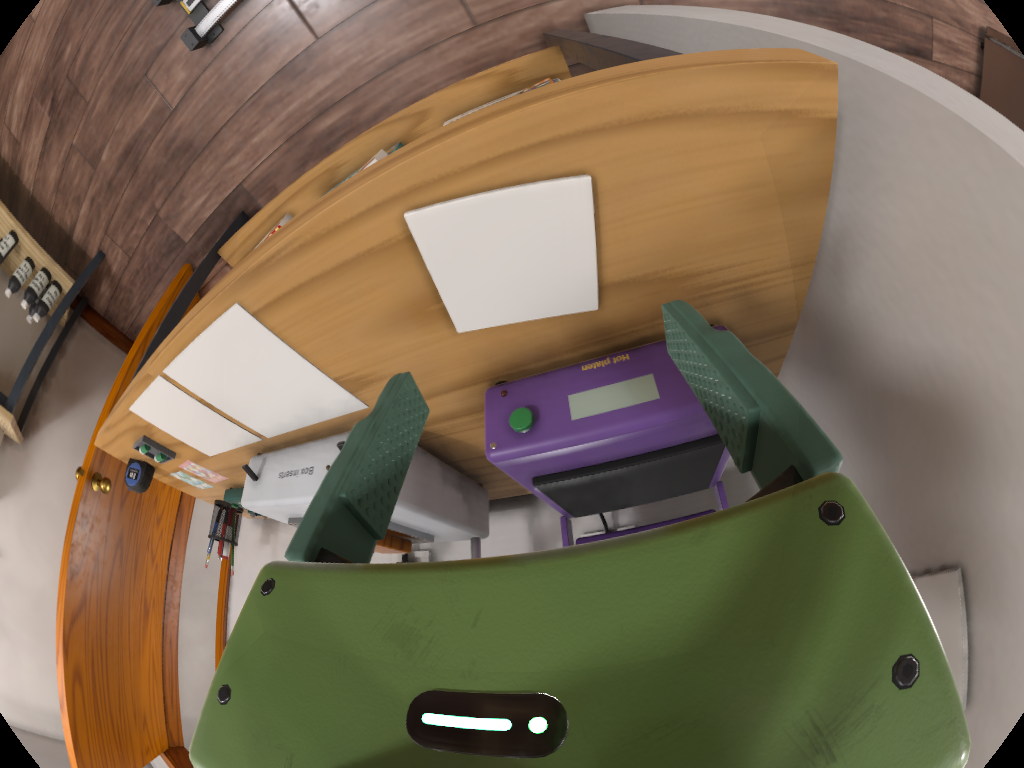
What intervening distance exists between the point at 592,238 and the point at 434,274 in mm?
90

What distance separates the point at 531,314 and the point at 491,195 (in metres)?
0.088

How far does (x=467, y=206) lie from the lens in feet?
0.541

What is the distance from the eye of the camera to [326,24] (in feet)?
1.670

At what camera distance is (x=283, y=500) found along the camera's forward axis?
0.339m

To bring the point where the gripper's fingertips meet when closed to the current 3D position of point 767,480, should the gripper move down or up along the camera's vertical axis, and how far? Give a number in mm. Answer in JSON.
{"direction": "down", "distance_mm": 32}

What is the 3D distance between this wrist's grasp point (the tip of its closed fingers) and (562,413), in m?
0.115

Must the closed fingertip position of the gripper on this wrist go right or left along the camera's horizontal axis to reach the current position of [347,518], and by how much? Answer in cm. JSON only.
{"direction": "left", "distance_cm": 5.8}

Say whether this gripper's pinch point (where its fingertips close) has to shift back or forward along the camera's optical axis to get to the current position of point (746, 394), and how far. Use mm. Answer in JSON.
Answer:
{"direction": "back", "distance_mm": 70}

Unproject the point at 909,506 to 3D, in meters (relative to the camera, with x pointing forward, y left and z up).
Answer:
(0.156, -0.320, -0.099)

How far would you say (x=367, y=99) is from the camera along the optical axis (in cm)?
71.9

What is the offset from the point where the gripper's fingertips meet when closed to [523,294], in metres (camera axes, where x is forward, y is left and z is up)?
(0.071, 0.003, 0.045)

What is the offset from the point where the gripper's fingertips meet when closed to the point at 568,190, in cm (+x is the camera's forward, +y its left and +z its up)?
(1.4, -1.7, 8.5)

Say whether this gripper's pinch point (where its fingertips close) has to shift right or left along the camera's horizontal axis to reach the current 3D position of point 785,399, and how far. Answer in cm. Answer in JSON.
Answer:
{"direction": "right", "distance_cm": 5.3}

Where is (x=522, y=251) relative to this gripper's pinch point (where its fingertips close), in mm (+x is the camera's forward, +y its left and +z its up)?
(45, 4, 63)

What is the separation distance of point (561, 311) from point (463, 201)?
9.7 cm

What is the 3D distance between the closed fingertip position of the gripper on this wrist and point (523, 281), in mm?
81

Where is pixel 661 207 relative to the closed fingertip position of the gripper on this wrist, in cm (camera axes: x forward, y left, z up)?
(2.4, -7.0, 8.6)

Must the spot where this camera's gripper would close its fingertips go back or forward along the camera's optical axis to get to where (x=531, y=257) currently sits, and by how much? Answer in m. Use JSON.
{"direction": "forward", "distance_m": 0.048}

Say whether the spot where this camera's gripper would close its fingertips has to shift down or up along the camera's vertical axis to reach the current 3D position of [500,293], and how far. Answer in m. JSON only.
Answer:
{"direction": "up", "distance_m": 0.045}
